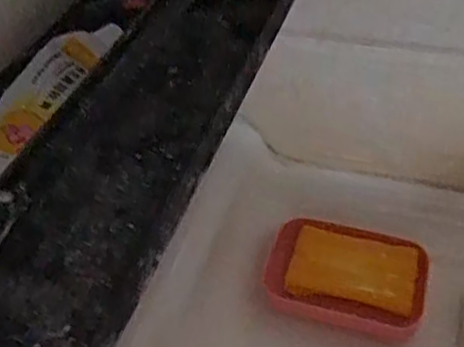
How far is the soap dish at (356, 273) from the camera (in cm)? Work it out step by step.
Edge pixels: (267, 258), (425, 298)
Actual size ≈ 13.6 cm
Size in the image = √((425 − 267)² + (298 − 258)²) = 163 px
Focal length ≈ 630 px
Distance = focal length × actual size / size in the image = 630 × 13.6 / 163 = 52.6 cm
